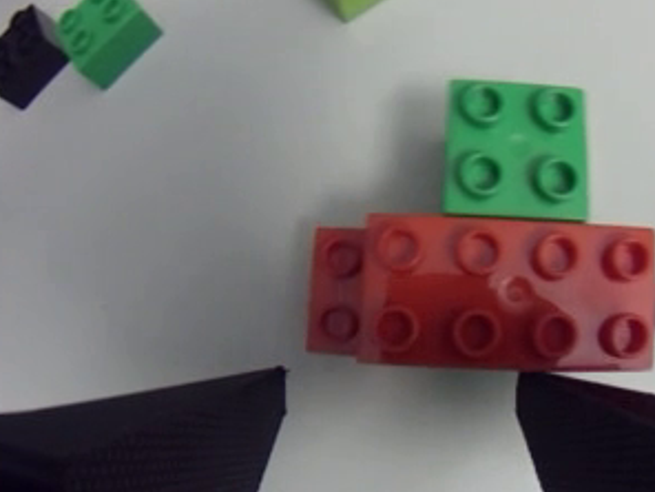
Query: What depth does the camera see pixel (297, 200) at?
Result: 150 millimeters
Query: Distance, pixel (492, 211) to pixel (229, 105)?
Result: 98 millimeters
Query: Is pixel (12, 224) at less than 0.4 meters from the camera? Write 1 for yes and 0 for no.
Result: 1
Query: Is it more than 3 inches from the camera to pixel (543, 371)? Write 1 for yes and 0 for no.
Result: 1
